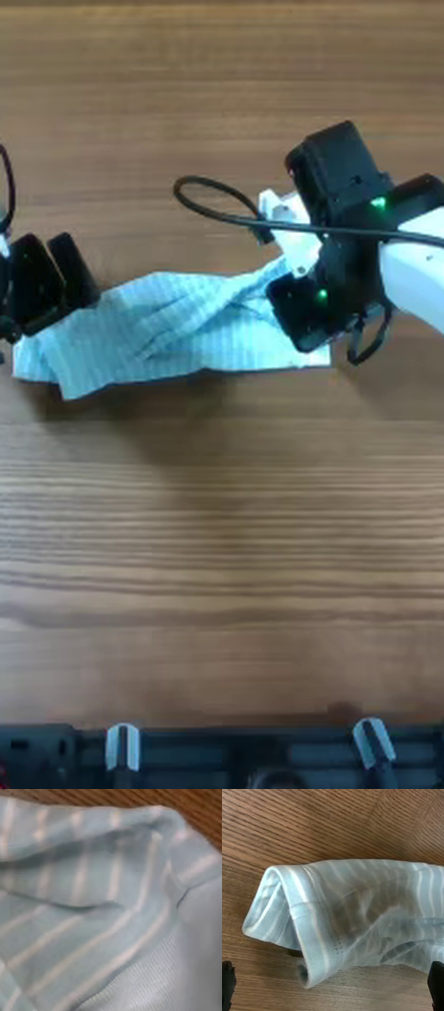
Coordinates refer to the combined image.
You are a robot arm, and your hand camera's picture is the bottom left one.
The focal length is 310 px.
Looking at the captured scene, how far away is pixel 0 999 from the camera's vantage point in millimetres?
111

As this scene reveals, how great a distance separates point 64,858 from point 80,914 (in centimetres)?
2.0

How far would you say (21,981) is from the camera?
10.8 centimetres

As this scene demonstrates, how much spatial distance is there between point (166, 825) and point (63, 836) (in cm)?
3.4

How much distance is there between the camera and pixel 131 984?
0.357 ft

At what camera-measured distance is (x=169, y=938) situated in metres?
0.11

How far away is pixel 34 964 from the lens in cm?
10.7

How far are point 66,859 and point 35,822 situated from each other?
15mm

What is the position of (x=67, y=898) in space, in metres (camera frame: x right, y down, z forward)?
(-0.015, -0.001, 0.103)

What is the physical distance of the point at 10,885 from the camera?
103mm

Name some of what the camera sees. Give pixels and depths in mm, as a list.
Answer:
- striped cloth (50, 921): 107 mm

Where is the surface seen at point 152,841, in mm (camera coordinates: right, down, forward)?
(13, -19, 108)

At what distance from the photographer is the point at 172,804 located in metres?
0.11

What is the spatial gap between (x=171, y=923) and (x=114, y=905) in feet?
0.07

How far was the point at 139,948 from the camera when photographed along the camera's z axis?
107 millimetres
